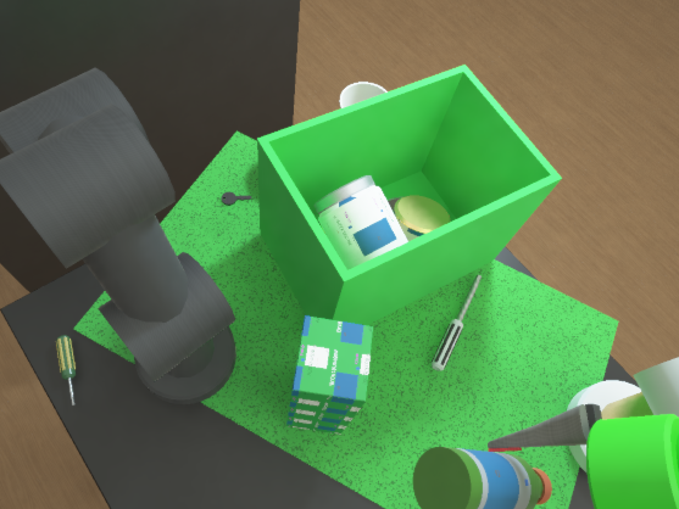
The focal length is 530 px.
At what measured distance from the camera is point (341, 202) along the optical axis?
0.624 m

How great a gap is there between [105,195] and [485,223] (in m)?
0.414

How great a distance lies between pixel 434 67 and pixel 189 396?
2.035 m

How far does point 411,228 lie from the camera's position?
2.426 feet

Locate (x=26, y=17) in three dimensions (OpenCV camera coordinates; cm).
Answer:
(-40.2, -30.5, 67.9)

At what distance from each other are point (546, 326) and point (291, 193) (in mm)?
448

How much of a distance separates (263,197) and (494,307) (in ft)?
1.230

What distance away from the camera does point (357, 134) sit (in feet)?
2.255

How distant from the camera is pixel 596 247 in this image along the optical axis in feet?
6.496

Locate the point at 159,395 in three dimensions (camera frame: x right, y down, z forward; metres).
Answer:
(-0.220, 0.171, 0.643)

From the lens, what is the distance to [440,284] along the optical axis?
0.771 m

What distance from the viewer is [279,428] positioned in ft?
2.204

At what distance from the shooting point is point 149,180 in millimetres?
417

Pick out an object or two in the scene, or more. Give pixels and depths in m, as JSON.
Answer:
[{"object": "bottle", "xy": [477, 485], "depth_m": 0.361}, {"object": "can", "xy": [419, 216], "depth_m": 0.758}, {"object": "jar", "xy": [359, 222], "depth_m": 0.621}, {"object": "screwdriver", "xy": [452, 331], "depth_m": 0.740}]

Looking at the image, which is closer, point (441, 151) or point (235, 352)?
point (235, 352)

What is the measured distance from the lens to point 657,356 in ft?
5.918

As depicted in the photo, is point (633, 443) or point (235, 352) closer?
point (633, 443)
